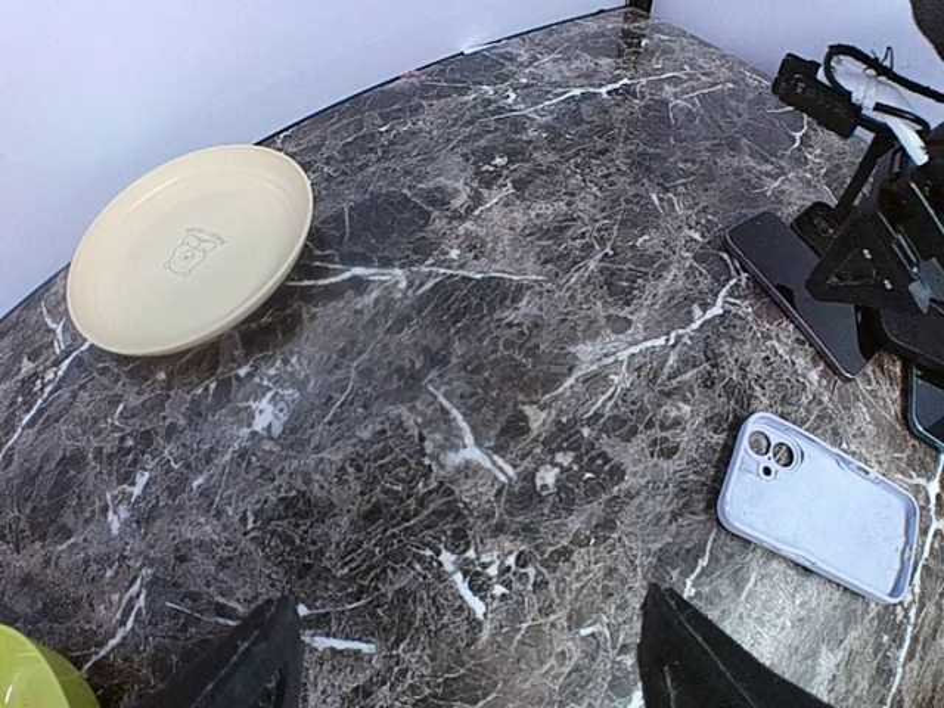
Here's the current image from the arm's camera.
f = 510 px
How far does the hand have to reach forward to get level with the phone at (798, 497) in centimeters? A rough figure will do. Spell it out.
thirteen centimetres
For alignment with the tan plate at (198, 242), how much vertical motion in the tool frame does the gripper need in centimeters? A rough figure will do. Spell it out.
up by three centimetres
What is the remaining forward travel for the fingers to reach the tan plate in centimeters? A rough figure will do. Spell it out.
twenty-eight centimetres
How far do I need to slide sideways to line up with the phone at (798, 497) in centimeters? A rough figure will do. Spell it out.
right by twenty centimetres
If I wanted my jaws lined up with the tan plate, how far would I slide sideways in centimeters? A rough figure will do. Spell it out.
left by twenty centimetres
